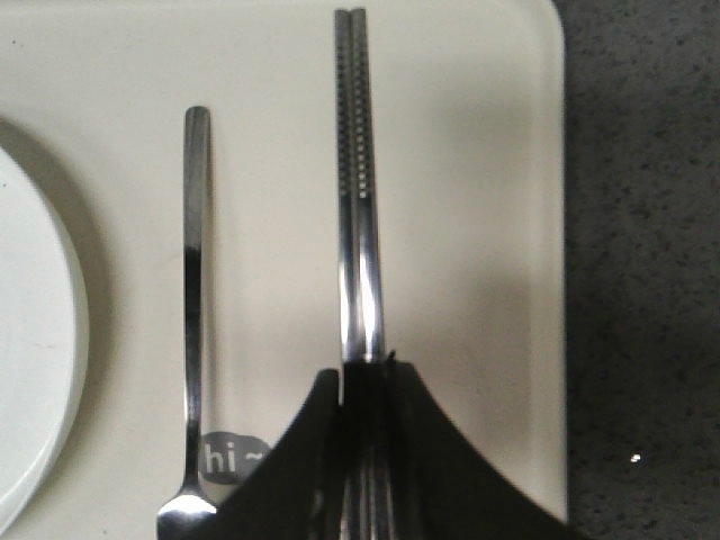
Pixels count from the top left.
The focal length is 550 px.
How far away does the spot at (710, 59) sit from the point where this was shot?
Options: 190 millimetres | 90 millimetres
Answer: 190 millimetres
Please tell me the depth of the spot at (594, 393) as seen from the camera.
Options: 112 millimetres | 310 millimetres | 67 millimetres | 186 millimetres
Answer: 186 millimetres
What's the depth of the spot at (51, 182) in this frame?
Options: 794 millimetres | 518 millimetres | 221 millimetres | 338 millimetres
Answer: 221 millimetres
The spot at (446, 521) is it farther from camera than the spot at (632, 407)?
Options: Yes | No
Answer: No
